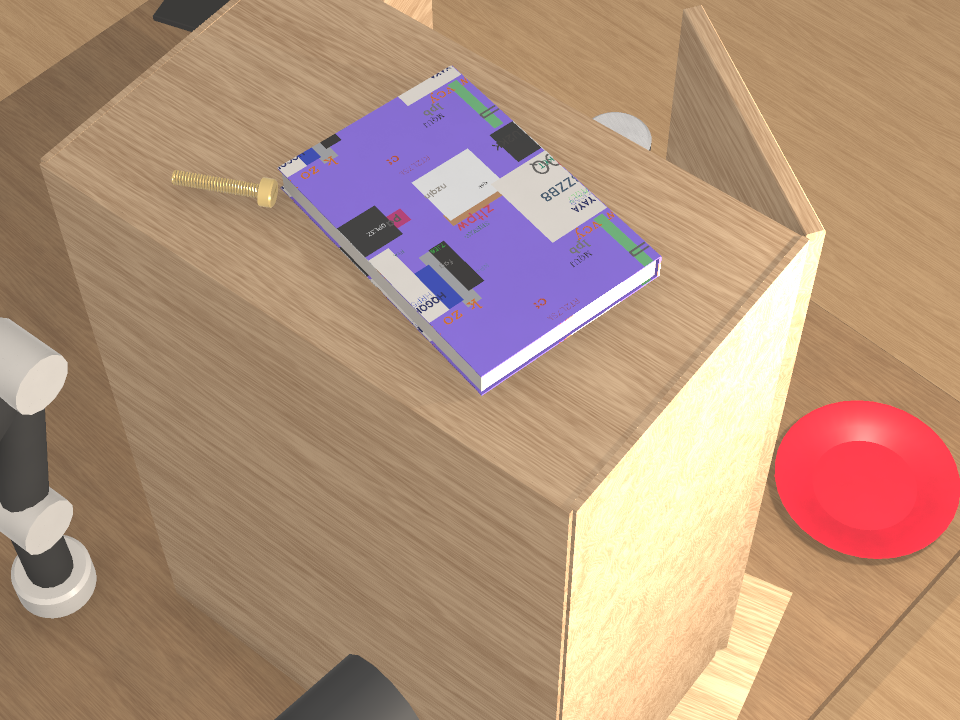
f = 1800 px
The bolt at (230, 186) sits 1.16m from the camera.
As far as I can tell, the spot at (26, 449) is 1.51m from the camera.
The camera is separated from the book at (469, 227) by 1.13m.
